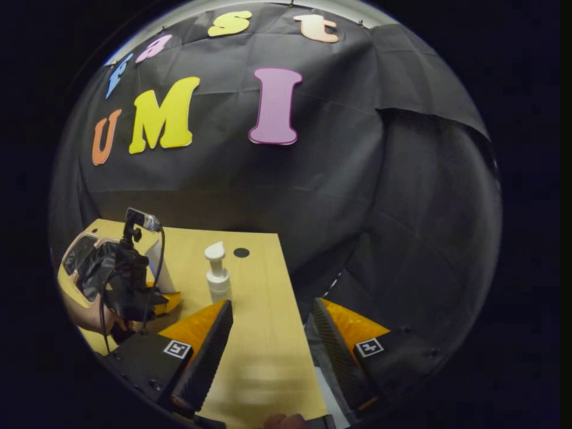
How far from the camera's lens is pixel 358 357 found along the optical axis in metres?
0.06

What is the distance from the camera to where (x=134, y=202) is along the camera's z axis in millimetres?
683

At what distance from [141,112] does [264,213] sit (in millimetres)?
744

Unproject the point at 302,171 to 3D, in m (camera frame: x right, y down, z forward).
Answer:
(0.065, -0.192, 0.744)

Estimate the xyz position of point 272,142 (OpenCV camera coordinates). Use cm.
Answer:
(-4.4, -30.3, 67.4)

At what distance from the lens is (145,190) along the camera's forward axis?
0.68 meters

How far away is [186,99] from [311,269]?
1.05m

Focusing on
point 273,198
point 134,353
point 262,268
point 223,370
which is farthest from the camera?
point 273,198

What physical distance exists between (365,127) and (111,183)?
1122 millimetres

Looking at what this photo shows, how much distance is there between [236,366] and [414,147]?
0.91 metres

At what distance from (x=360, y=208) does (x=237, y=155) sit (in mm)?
573

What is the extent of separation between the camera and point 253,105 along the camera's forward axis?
0.61 meters

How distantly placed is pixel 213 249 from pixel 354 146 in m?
0.69

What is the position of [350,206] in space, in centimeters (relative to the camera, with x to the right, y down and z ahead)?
(28.3, -4.5, 83.6)

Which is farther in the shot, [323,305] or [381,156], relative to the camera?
[381,156]

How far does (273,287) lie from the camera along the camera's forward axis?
53.4 centimetres

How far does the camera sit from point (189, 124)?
60.5 centimetres

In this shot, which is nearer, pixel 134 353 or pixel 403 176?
pixel 134 353

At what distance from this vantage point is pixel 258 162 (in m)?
0.71

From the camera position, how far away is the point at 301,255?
913mm

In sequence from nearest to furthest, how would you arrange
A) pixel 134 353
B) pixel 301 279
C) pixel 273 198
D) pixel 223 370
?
pixel 134 353 → pixel 223 370 → pixel 273 198 → pixel 301 279

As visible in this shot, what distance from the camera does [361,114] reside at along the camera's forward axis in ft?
2.21
